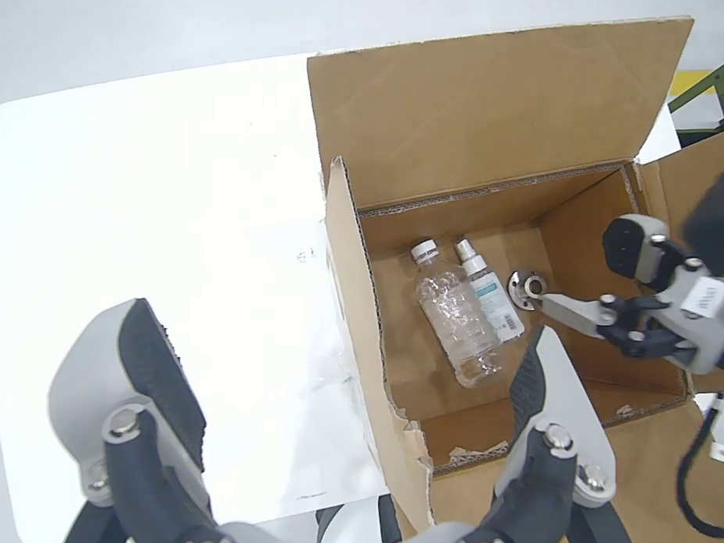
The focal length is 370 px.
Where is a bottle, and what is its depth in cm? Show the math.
Position in the image: (443, 291)
Edges: (420, 243), (487, 378)
Size in pixels = √((487 - 420)² + (378 - 243)²) = 151 px
Actual size ≈ 18.2 cm
Depth = focal length × actual size / size in pixels = 370 × 18.2 / 151 = 44.6 cm
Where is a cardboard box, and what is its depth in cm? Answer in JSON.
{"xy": [509, 143], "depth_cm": 30.9}
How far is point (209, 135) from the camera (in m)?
0.485
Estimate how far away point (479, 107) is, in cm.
27.8
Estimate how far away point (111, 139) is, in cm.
47.4
